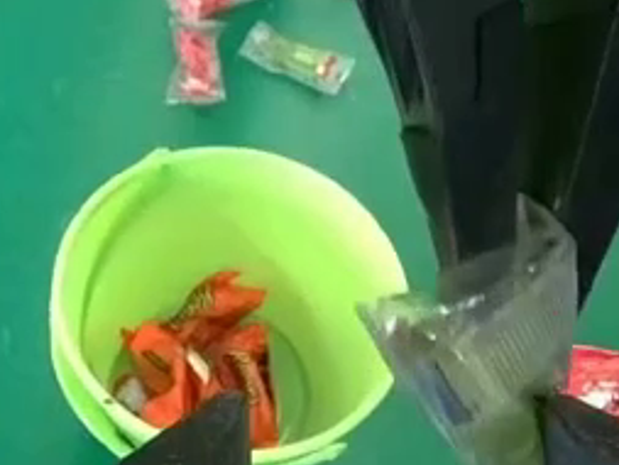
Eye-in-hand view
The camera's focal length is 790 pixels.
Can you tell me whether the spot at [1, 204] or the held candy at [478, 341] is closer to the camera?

the held candy at [478, 341]

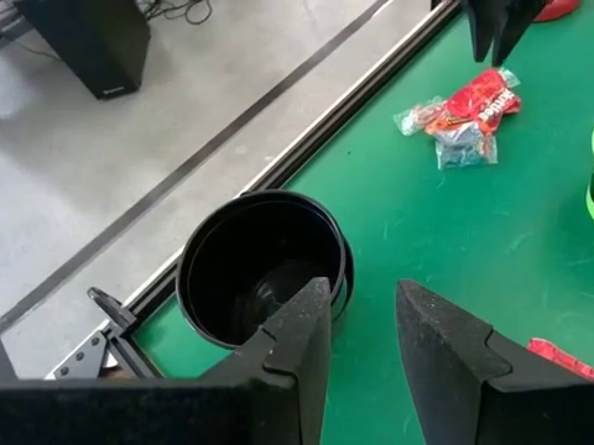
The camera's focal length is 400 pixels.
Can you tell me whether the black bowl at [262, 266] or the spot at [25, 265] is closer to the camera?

the black bowl at [262, 266]

